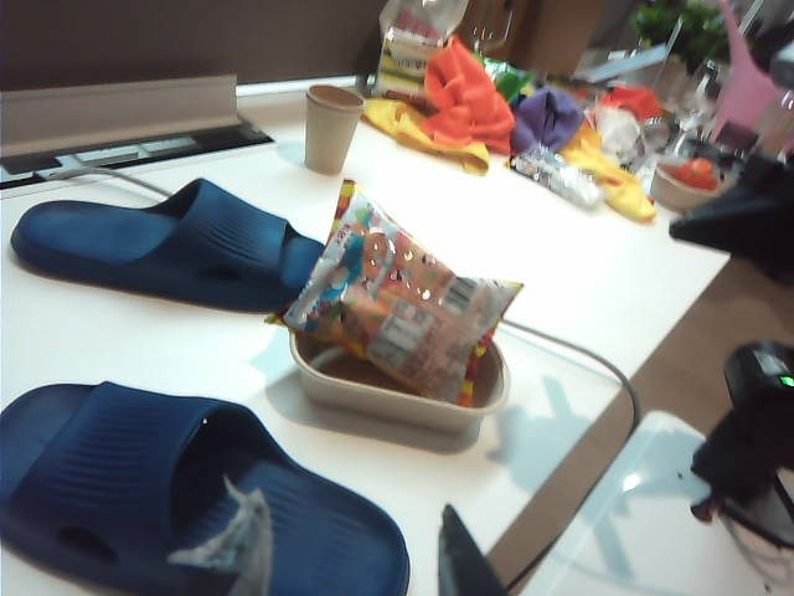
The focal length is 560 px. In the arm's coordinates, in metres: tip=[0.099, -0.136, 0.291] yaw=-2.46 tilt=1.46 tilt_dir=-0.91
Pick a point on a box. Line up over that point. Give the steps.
Box: pixel (397, 404)
Spot straight below the gripper: below the picture
Gap right in the picture: about 0.048 m
Gap up in the picture: about 0.258 m
Picture right, in the arm's axes = (cos(yaw), sin(yaw)) = (cos(-2.46), sin(-2.46)) = (-0.777, -0.630)
Picture up, in the arm's axes = (-sin(yaw), cos(yaw)) = (0.630, -0.777)
Move = gap right * picture right + gap up * picture up = 0.048 * (-0.777, -0.630) + 0.258 * (0.630, -0.777) = (0.125, -0.231) m
Goal = tip + move = (0.099, -0.136) + (0.125, -0.231) = (0.224, -0.367) m
Distance to move = sqrt(0.125^2 + (-0.231)^2) = 0.263 m
Lined up before moving (within 0.02 m)? 0.263 >= 0.02, so no
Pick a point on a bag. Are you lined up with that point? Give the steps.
Bag: pixel (405, 304)
Spot straight below the gripper: below the picture
Gap right in the picture: about 0.040 m
Gap up in the picture: about 0.308 m
Picture right, in the arm's axes = (cos(yaw), sin(yaw)) = (cos(-2.46), sin(-2.46)) = (-0.777, -0.630)
Picture up, in the arm's axes = (-sin(yaw), cos(yaw)) = (0.630, -0.777)
Move = gap right * picture right + gap up * picture up = 0.040 * (-0.777, -0.630) + 0.308 * (0.630, -0.777) = (0.163, -0.265) m
Goal = tip + move = (0.099, -0.136) + (0.163, -0.265) = (0.262, -0.401) m
Distance to move = sqrt(0.163^2 + (-0.265)^2) = 0.311 m
Lined up (within 0.02 m)? 0.311 >= 0.02, so no
